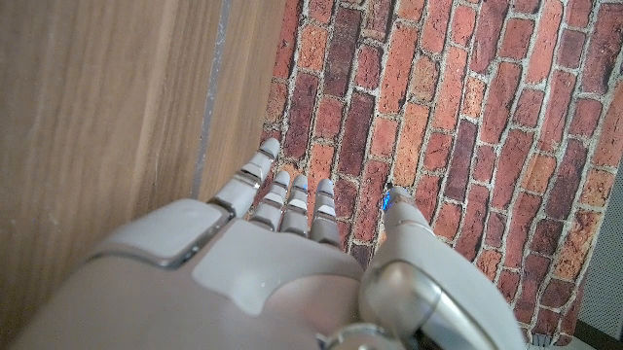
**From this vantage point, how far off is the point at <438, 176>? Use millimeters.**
535 millimetres

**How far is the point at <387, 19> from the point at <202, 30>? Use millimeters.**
456 millimetres

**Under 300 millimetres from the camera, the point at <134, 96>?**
Yes

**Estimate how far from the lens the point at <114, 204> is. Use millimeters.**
140 millimetres

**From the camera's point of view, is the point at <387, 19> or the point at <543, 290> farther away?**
The point at <543, 290>

